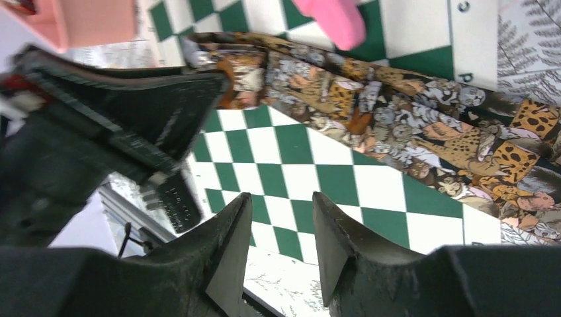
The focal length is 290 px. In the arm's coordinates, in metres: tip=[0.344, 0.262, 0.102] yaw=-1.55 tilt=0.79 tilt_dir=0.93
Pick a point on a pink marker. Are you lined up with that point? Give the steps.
Pink marker: pixel (335, 14)
Going straight down, the gripper lands at: (353, 149)
Error right in the image ≈ -0.013 m
Error up in the image ≈ 0.088 m
Image right, in the arm's axes = (cos(yaw), sin(yaw)) = (cos(-1.55), sin(-1.55)) = (0.021, -1.000)
Image up, in the arm's axes = (-sin(yaw), cos(yaw)) = (1.000, 0.021)
Move = error right × image right + error up × image up = -0.013 × (0.021, -1.000) + 0.088 × (1.000, 0.021) = (0.088, 0.015) m
Target = tip + move = (0.344, 0.262) + (0.088, 0.015) = (0.432, 0.277) m
Distance to move = √(0.088² + 0.015²) = 0.089 m
Lined up (within 0.02 m)? 0.089 ≥ 0.02, so no
